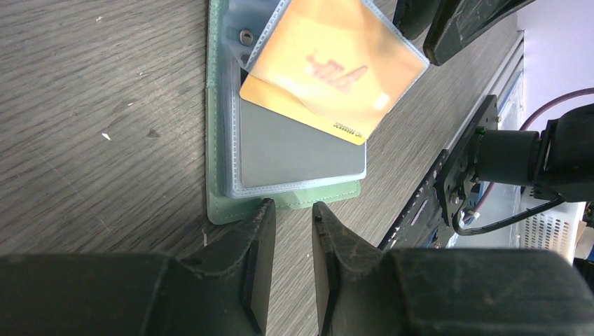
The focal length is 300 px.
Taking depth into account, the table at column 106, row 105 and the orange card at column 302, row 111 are 7.6 cm apart.
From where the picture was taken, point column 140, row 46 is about 10.4 cm away.
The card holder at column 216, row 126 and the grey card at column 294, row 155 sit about 3.9 cm from each other.
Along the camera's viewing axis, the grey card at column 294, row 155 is 14.4 cm out.
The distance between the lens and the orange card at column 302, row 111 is 13.8 cm.
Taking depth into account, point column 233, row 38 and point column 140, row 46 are 3.6 cm apart.
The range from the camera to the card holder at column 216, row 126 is 12.5 cm.
